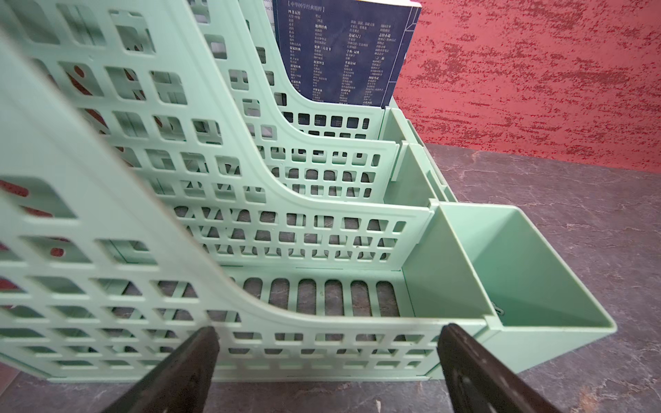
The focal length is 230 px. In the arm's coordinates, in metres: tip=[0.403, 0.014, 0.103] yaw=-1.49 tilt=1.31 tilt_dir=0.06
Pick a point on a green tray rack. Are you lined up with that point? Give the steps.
Green tray rack: at (90, 276)
Going straight down, the gripper lands at: (315, 394)
Gap right in the image ≈ -0.093 m
Gap up in the image ≈ 0.012 m
Image right, in the arm's axes = (cos(yaw), sin(yaw)) = (cos(-1.49), sin(-1.49)) = (0.081, -0.997)
Image up, in the arm's axes = (-sin(yaw), cos(yaw)) = (0.997, 0.081)
Move = gap right × image right + gap up × image up = -0.093 × (0.081, -0.997) + 0.012 × (0.997, 0.081) = (0.004, 0.094) m
New position = tip + move = (0.403, 0.014) + (0.004, 0.094) = (0.407, 0.108) m
Distance to move = √(0.004² + 0.094²) = 0.094 m
Lined up (within 0.02 m)? 0.094 ≥ 0.02, so no
